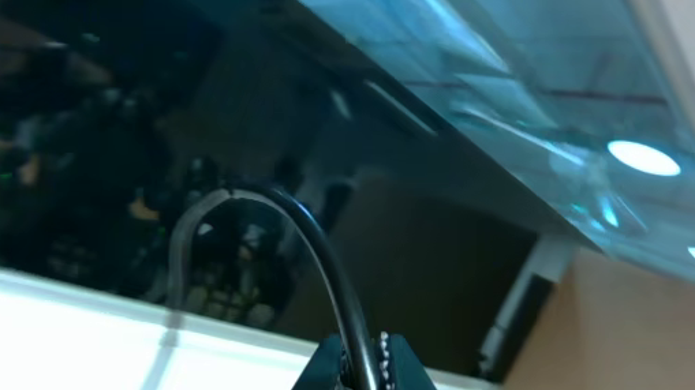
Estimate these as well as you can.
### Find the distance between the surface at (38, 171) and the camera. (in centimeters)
54.7

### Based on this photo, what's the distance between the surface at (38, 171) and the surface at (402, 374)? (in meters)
0.611

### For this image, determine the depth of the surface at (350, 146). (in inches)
32.9

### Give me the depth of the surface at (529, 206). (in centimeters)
114.4

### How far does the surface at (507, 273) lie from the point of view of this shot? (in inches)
44.7

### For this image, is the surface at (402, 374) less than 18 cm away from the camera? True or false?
True.

